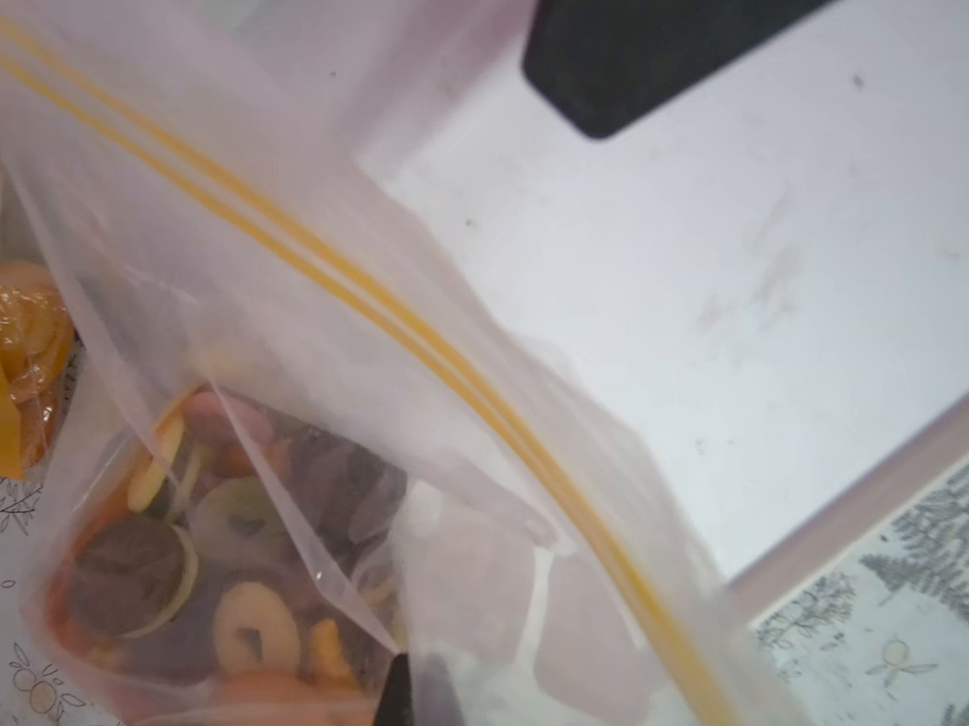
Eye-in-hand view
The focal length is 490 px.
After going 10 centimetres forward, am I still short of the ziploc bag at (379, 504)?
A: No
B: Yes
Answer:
A
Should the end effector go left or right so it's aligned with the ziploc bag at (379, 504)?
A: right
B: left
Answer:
B
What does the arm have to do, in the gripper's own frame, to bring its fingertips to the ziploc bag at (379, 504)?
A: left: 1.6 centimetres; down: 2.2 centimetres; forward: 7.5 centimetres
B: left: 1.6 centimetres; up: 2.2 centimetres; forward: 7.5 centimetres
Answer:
A
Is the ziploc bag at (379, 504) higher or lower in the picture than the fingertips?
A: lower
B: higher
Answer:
B
